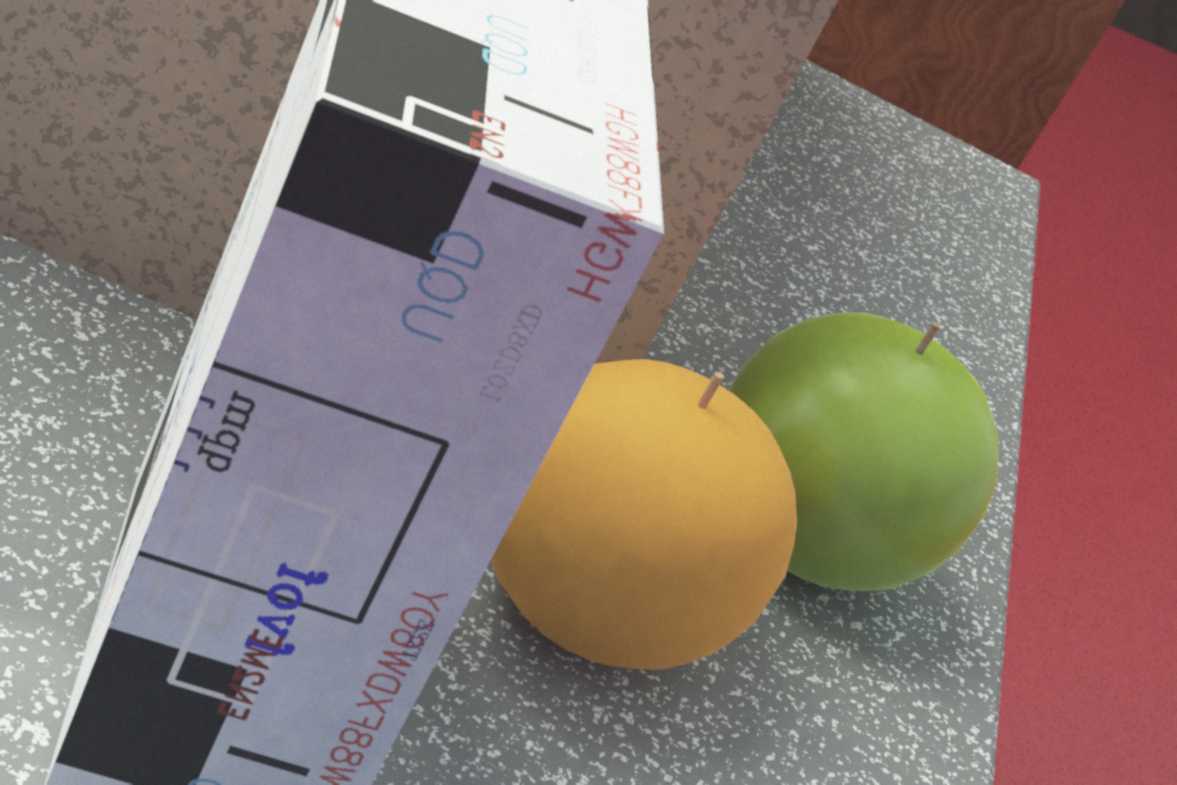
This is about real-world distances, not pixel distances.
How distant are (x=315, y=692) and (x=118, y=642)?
4.0 centimetres

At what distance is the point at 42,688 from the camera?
43.3 centimetres

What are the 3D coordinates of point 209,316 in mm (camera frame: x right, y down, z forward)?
(-81, -16, 419)

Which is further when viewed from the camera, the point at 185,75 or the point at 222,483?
the point at 185,75

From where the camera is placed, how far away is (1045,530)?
2303 mm

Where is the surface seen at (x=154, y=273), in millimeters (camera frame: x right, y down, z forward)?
(-123, -34, 556)

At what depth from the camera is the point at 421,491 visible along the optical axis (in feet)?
1.19

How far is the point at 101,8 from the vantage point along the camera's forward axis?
0.52 meters

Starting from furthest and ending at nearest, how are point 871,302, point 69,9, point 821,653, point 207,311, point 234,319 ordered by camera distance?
point 871,302
point 821,653
point 69,9
point 207,311
point 234,319

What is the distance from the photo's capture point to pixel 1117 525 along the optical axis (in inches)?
93.92

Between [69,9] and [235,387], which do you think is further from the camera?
[69,9]

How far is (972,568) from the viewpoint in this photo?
2.071ft

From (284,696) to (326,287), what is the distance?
0.10 meters

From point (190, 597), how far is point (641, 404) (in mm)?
144

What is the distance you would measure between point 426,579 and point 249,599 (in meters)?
0.04

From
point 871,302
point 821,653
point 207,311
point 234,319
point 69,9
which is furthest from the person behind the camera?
point 871,302

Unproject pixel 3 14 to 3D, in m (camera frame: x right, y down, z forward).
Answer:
(-0.155, -0.100, 0.520)

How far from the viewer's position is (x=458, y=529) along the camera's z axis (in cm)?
36.9

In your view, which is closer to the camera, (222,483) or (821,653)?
(222,483)

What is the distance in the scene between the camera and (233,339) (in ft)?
1.13

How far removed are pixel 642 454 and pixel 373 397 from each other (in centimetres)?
13.5

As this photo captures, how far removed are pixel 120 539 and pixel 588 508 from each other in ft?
0.37

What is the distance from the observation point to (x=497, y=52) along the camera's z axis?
14.12 inches
